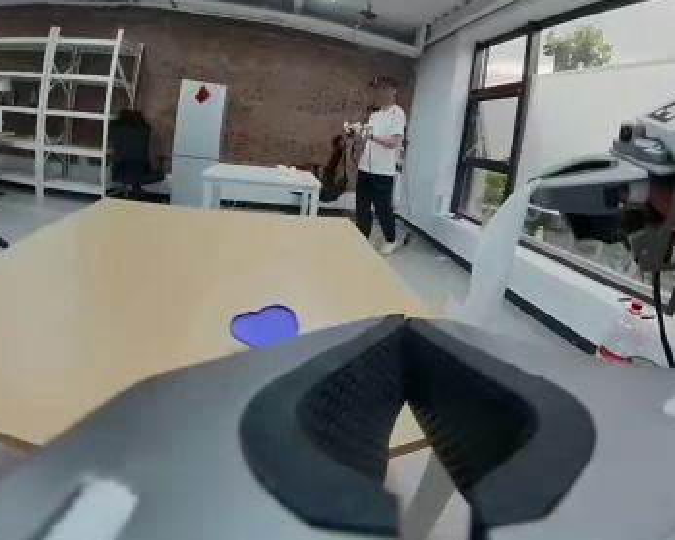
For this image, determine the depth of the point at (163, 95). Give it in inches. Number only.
135.9
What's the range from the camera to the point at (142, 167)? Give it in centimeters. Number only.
332.2
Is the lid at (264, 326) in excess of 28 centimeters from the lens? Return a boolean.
True
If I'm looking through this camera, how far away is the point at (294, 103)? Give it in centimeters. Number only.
381.4
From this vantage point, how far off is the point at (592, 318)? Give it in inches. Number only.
62.1
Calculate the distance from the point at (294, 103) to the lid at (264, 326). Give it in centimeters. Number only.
416.9
